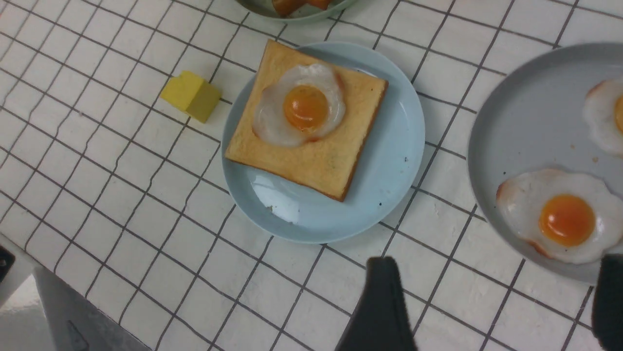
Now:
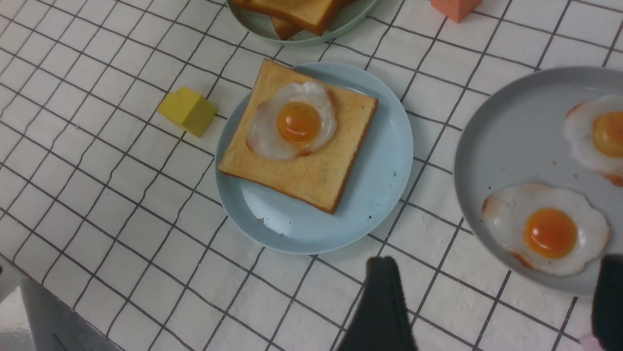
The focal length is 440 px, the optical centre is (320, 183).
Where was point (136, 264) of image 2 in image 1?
[145, 253]
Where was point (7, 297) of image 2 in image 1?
[21, 285]
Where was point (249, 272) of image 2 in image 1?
[258, 260]
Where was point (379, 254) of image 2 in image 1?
[388, 246]
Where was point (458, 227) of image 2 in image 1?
[471, 214]
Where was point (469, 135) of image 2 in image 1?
[484, 118]
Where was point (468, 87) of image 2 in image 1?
[482, 65]
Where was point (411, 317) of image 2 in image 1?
[419, 309]
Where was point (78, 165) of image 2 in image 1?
[83, 153]
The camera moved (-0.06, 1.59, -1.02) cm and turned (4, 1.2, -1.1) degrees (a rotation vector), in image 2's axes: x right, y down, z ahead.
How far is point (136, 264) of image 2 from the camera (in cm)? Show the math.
In image 1: (145, 253)
Lens distortion: small
With the camera's turn undone = (145, 253) rotated by (-4, -1.2, 1.1) degrees = (130, 282)
Shift in y = 282 − 264 = 18 px
Pixels from centre = 282 − 183 = 99 px
Depth = (focal length × move down − pixels from centre × move ahead) ÷ shift = (440 × 1.59 − 99 × (-1.02)) ÷ 18 = (699.6 − (-100.98)) ÷ 18 = 800.58 ÷ 18 = 44.5 cm
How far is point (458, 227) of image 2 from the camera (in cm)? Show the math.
In image 1: (471, 214)
Lens distortion: small
With the camera's turn undone = (471, 214) rotated by (-4, -1.2, 1.1) degrees = (461, 248)
Shift in y = 248 − 227 = 21 px
Pixels from centre = 248 − 183 = 65 px
Depth = (focal length × move down − pixels from centre × move ahead) ÷ shift = (440 × 1.59 − 65 × (-1.02)) ÷ 21 = (699.6 − (-66.3)) ÷ 21 = 765.9 ÷ 21 = 36.5 cm
